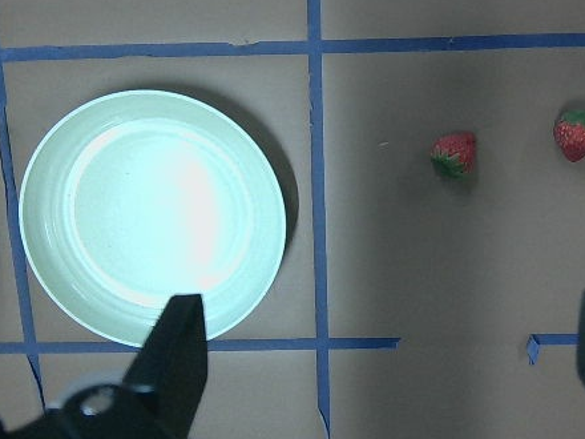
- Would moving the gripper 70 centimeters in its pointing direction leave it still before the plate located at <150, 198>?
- no
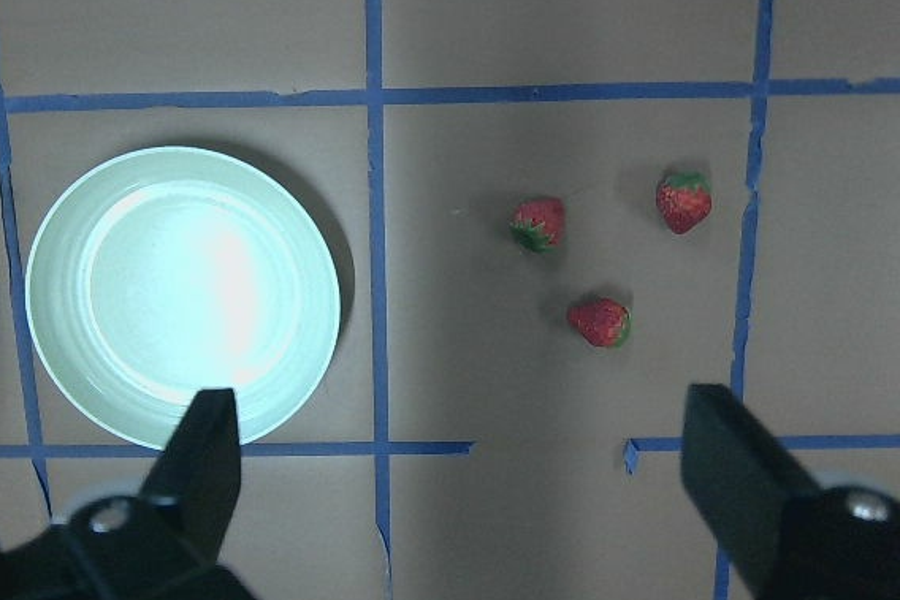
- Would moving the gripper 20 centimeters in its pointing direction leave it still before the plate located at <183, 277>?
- yes
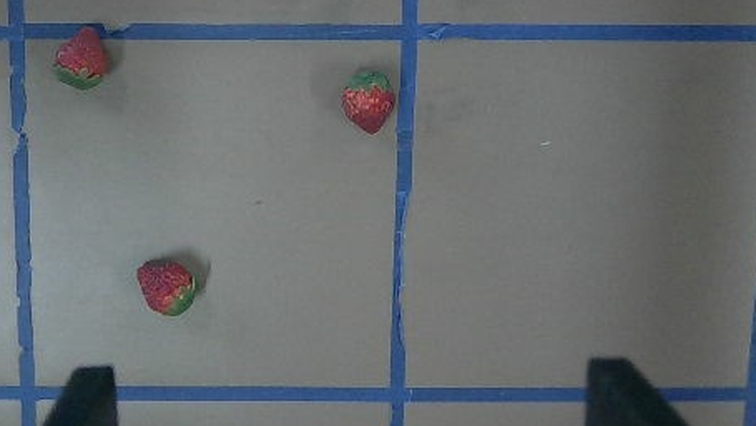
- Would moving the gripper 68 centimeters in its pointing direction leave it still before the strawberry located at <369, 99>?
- no
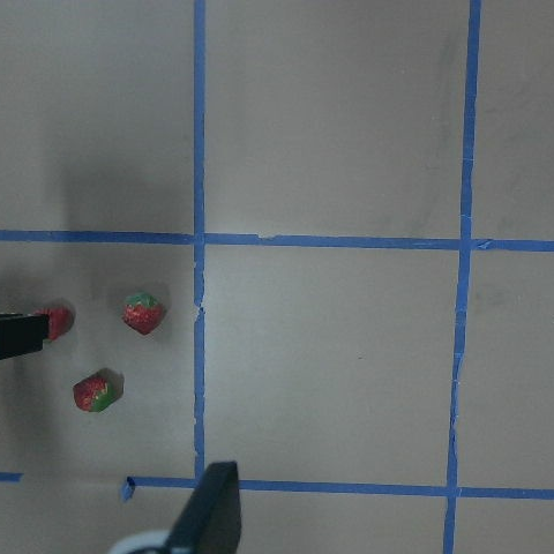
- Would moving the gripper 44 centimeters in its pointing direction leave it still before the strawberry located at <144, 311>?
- no
